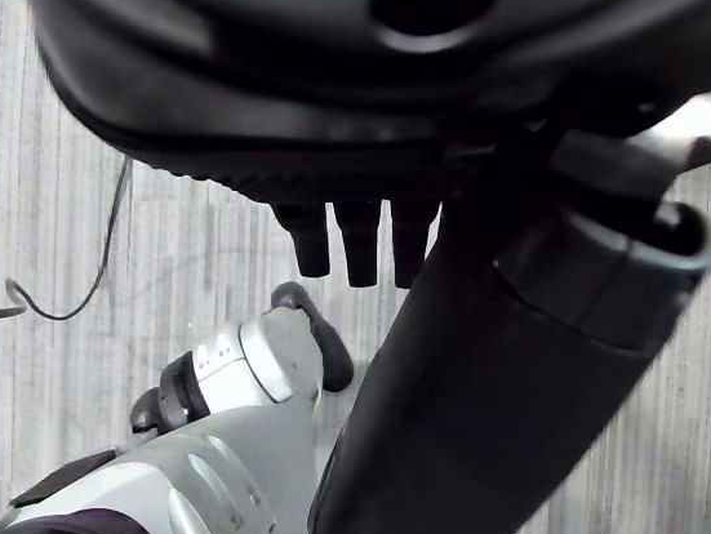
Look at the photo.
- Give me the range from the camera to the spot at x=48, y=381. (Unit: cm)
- 67.7 cm.
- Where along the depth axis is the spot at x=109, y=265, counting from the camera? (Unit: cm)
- 64.7 cm.
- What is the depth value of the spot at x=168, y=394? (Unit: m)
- 0.336 m.
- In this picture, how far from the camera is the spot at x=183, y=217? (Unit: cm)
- 62.8 cm.
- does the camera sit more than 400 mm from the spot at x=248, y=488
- No.
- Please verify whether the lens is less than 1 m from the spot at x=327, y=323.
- Yes.
